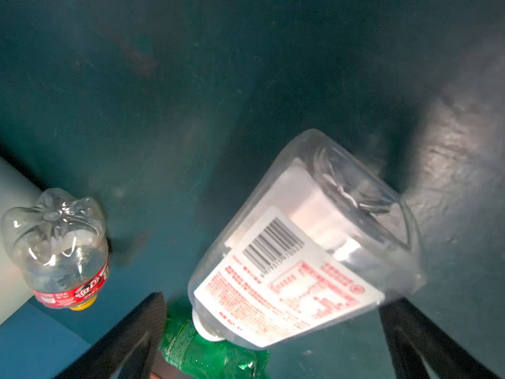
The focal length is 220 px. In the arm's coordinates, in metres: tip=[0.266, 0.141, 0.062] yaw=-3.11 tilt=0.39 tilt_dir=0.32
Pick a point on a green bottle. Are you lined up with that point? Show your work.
Green bottle: pixel (224, 365)
Going straight down, the gripper lands at: (265, 298)
Gap right in the picture ≈ -0.045 m
Gap up in the picture ≈ -0.148 m
Picture right, in the arm's axes = (cos(yaw), sin(yaw)) = (cos(-3.11), sin(-3.11)) = (-1.000, -0.032)
Picture up, in the arm's axes = (-sin(yaw), cos(yaw)) = (0.032, -1.000)
Move = gap right × picture right + gap up × picture up = -0.045 × (-1.000, -0.032) + (-0.148) × (0.032, -1.000) = (0.040, 0.149) m
Goal = tip + move = (0.266, 0.141) + (0.040, 0.149) = (0.306, 0.290) m
Length of the move = √(0.040² + 0.149²) = 0.154 m
Lined up (within 0.02 m)? 0.154 ≥ 0.02, so no
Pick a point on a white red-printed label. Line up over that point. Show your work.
White red-printed label: pixel (69, 298)
Going straight down, the gripper lands at: (265, 298)
Gap right in the picture ≈ -0.182 m
Gap up in the picture ≈ -0.096 m
Picture right, in the arm's axes = (cos(yaw), sin(yaw)) = (cos(-3.11), sin(-3.11)) = (-1.000, -0.032)
Picture up, in the arm's axes = (-sin(yaw), cos(yaw)) = (0.032, -1.000)
Move = gap right × picture right + gap up × picture up = -0.182 × (-1.000, -0.032) + (-0.096) × (0.032, -1.000) = (0.179, 0.102) m
Goal = tip + move = (0.266, 0.141) + (0.179, 0.102) = (0.445, 0.243) m
Length of the move = √(0.179² + 0.102²) = 0.206 m
Already lined up (within 0.02 m)? 0.206 ≥ 0.02, so no
